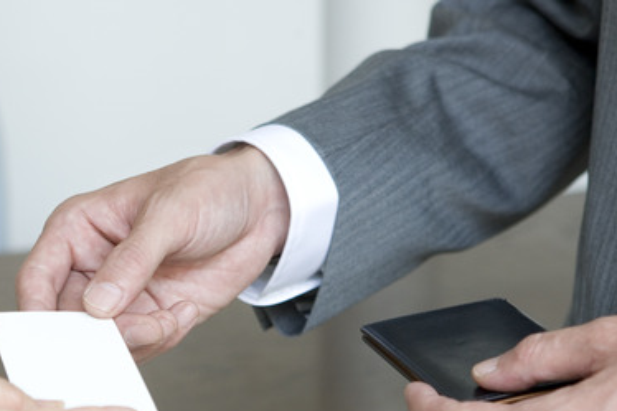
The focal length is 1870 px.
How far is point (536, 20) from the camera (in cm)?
102.0
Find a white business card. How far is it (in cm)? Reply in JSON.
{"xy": [70, 359], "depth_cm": 90.6}
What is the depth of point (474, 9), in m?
1.035
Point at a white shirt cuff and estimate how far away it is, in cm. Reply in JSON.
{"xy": [304, 215], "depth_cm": 98.6}
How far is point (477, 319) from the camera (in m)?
0.927
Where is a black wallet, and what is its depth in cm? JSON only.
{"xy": [454, 345], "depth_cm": 90.5}
